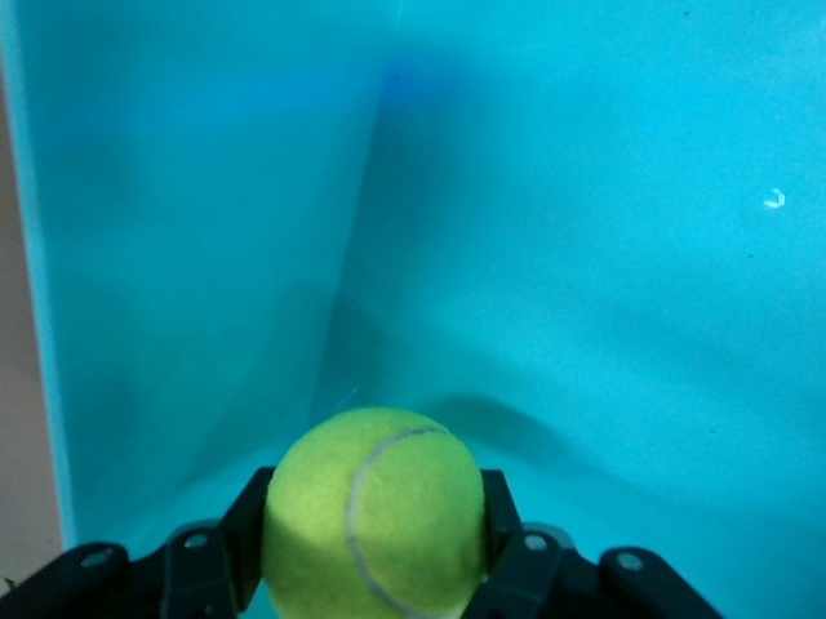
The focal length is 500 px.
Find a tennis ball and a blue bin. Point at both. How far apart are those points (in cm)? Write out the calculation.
Tennis ball: pixel (374, 534), depth ~ 11.9 cm
Blue bin: pixel (529, 222), depth ~ 15.7 cm
Gap in the image plane ~ 9.4 cm
Depth gap = 15.7 - 11.9 = 3.8 cm
Straight-line distance = sqrt(gap in the image plane**2 + depth gap**2) = sqrt(9.4**2 + 3.8**2) = 10.1 cm
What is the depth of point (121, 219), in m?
0.098
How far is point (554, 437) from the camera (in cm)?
18.2
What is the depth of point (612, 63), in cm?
13.3
